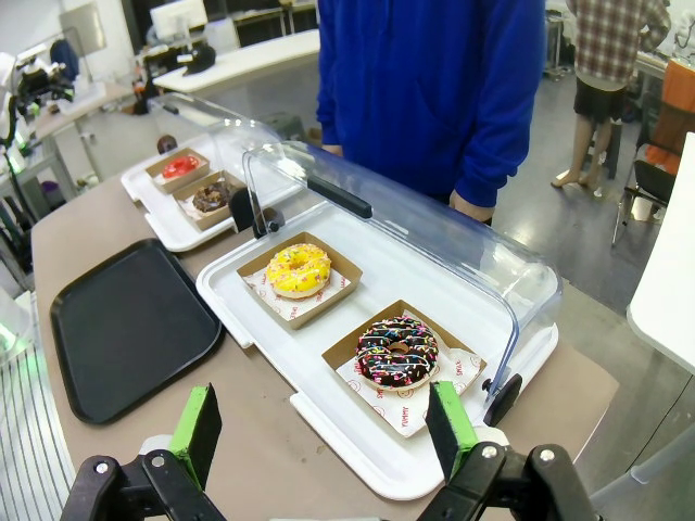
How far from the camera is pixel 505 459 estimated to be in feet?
0.294

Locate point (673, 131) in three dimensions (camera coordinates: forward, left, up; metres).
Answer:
(1.599, -1.887, 0.792)

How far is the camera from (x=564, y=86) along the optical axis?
3.696 meters

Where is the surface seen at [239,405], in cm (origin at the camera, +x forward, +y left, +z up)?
(44.1, 13.1, -16.5)

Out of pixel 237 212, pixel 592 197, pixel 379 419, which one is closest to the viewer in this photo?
pixel 379 419

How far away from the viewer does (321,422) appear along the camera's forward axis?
39.3 cm

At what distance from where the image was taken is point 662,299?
1.568ft

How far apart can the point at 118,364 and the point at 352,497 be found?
37.9cm

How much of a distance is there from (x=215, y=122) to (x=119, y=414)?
490 mm

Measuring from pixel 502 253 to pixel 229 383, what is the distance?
35.3cm

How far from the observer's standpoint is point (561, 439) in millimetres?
364

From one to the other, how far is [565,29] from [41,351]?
4.941 m

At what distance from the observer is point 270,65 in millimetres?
1686

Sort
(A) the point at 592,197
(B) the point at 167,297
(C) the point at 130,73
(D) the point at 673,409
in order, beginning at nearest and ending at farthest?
(B) the point at 167,297 → (D) the point at 673,409 → (A) the point at 592,197 → (C) the point at 130,73

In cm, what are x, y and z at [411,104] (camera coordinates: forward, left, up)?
(62.8, -10.8, 28.1)

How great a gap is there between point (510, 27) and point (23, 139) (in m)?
2.610

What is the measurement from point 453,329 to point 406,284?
0.101 m

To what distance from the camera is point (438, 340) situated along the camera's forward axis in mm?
445

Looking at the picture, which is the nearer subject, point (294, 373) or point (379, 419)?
point (379, 419)

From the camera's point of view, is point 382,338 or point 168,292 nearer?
point 382,338

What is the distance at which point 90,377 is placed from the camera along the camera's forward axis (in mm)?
477

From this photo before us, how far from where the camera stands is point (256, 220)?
0.604 metres

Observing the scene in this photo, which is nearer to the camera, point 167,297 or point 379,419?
point 379,419
